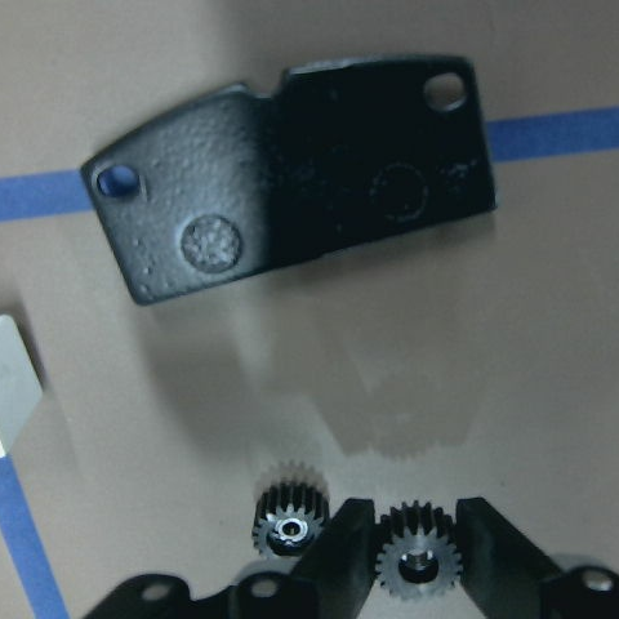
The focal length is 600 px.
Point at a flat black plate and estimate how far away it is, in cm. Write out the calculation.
Position in the image: (293, 168)
Edges: (100, 220), (481, 115)
Span in pixels = √((481 - 100)² + (220 - 115)²) = 395 px
Real span ≈ 9.1 cm
Depth = focal length · real span / span in pixels = 600 · 9.1 / 395 = 13.8 cm
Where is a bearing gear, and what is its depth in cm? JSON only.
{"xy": [415, 564], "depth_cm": 14.5}
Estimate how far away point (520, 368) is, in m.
0.170
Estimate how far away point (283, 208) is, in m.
0.142
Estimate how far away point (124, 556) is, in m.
0.188
